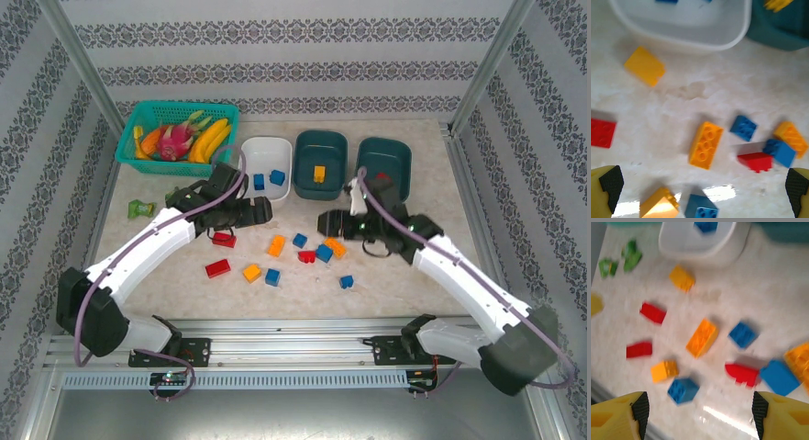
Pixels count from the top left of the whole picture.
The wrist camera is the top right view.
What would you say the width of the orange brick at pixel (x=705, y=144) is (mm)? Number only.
36
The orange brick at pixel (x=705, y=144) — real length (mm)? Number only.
64
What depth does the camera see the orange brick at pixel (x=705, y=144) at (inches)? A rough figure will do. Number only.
10
